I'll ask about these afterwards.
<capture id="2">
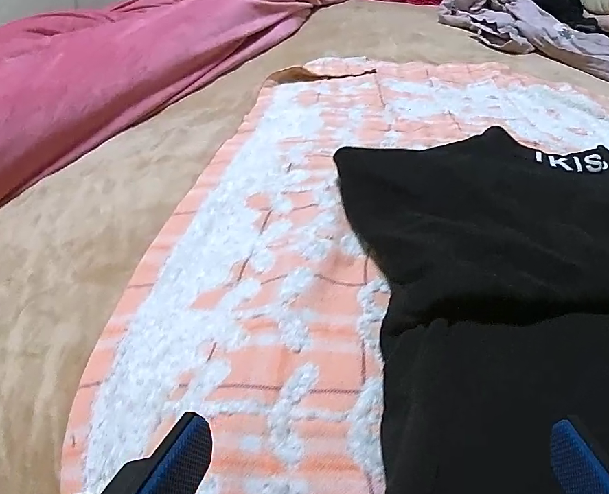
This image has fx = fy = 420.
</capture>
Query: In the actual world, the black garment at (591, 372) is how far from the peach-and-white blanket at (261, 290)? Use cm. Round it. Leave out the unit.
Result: 19
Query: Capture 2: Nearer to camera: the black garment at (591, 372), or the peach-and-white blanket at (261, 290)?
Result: black garment
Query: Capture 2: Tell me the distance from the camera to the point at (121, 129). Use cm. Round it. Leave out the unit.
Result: 50
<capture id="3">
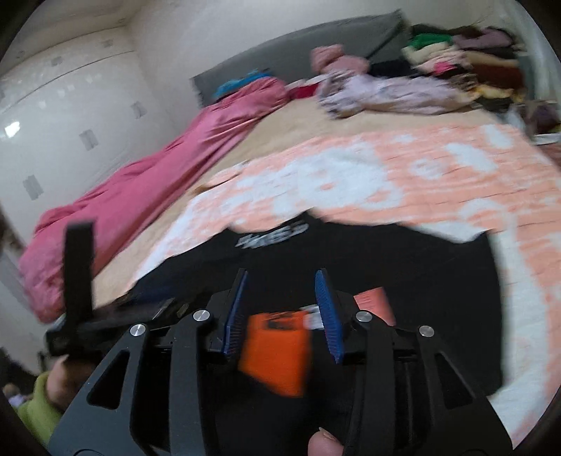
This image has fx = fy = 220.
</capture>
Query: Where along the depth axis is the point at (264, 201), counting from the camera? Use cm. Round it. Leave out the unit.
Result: 42
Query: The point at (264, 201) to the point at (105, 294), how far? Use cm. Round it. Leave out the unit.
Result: 47
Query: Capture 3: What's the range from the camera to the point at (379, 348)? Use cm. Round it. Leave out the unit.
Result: 6
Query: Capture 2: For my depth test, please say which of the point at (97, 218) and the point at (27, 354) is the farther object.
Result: point at (97, 218)
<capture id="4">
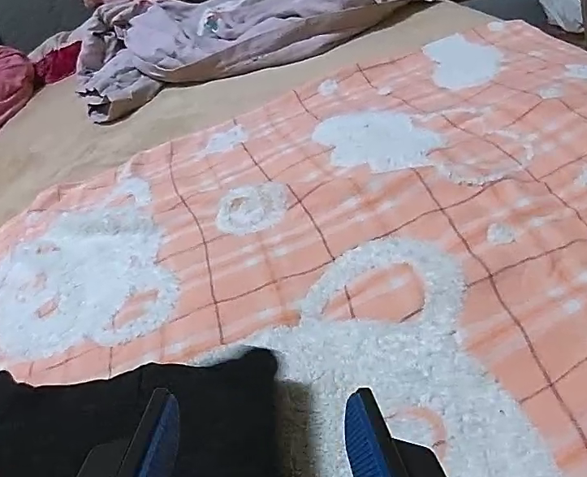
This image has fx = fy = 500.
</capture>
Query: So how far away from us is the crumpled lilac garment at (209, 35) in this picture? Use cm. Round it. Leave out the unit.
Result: 83
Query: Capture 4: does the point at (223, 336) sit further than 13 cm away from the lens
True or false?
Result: True
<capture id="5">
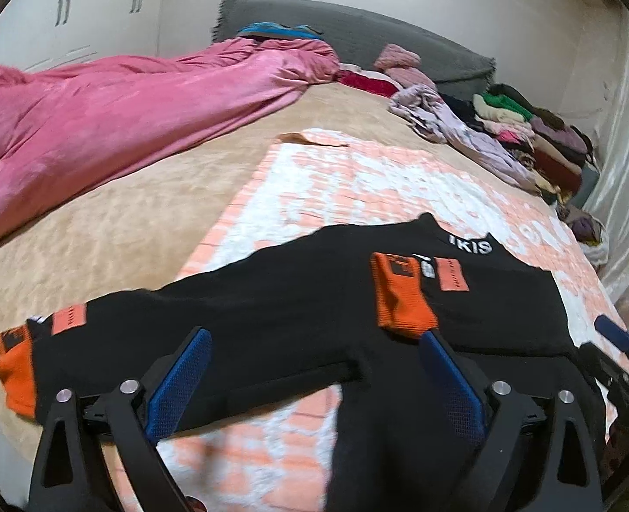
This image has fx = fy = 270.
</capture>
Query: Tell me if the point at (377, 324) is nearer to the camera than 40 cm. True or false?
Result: True
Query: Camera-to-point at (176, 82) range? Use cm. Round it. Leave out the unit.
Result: 42
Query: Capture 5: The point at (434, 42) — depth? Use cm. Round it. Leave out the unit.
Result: 134
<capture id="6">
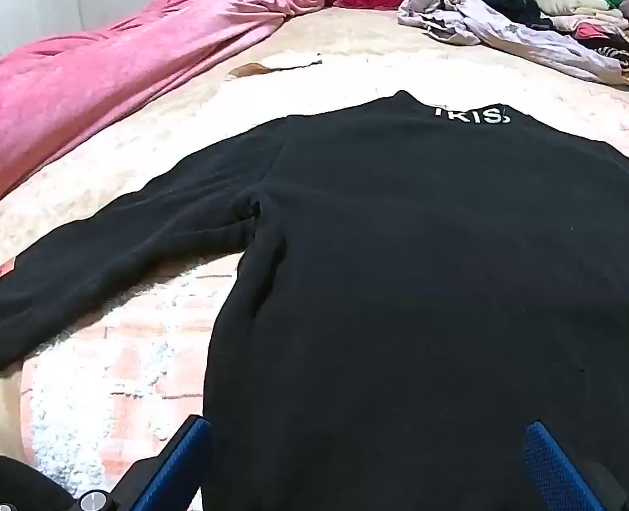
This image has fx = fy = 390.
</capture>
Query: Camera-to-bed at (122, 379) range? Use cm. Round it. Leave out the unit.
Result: 18
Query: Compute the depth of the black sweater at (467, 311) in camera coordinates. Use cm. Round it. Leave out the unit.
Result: 18
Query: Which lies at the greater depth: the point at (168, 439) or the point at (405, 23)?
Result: point at (405, 23)
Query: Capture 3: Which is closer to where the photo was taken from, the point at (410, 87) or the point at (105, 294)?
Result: point at (105, 294)
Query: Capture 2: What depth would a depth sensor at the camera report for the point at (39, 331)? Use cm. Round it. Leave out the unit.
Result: 23
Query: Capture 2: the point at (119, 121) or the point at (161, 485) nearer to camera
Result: point at (161, 485)
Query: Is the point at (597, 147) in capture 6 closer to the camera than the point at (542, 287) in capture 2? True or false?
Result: False
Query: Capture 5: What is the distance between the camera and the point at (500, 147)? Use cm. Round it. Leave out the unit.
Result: 108
